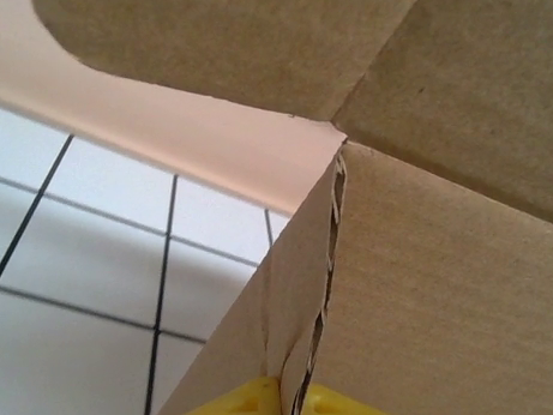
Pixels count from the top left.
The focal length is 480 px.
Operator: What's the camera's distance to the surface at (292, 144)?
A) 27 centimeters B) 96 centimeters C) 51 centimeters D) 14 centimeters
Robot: C) 51 centimeters
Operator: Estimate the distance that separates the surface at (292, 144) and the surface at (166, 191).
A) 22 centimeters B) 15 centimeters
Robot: B) 15 centimeters
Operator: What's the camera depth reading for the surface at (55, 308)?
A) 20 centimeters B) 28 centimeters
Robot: B) 28 centimeters
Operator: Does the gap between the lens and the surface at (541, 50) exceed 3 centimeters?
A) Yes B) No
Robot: A) Yes
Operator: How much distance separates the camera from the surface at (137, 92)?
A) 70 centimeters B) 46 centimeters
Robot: B) 46 centimeters
